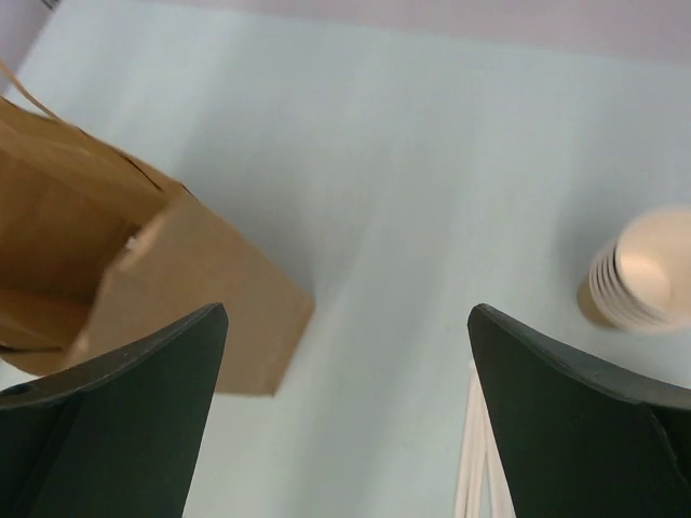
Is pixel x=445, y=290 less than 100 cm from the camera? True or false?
true
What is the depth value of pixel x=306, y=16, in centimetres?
66.8 cm
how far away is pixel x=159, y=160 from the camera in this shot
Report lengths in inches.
25.1 in
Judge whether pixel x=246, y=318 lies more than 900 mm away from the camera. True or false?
false
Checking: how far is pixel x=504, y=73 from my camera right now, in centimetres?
57.5 cm
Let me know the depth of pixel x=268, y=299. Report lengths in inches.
15.4 in
